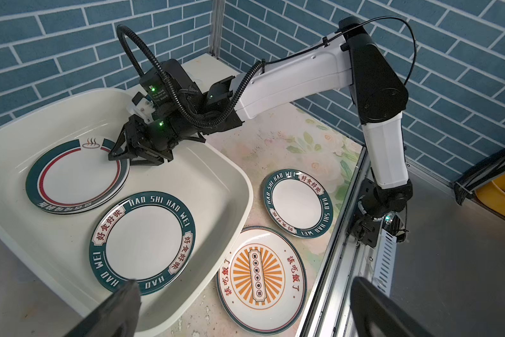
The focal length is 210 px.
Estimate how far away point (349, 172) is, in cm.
65.3
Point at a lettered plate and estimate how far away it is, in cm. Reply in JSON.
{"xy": [295, 198], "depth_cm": 55.4}
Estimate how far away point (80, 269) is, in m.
0.367
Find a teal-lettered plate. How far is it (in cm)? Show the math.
Position in the image: (142, 242)
Opposite edges: (114, 206), (170, 281)
Apparent size = sqrt((170 - 114)**2 + (281 - 206)**2) = 94 px
Real size ~ 17.6 cm
Depth = focal length * real size / apparent size = 210 * 17.6 / 94 = 39.3 cm
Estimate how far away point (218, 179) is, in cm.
49.7
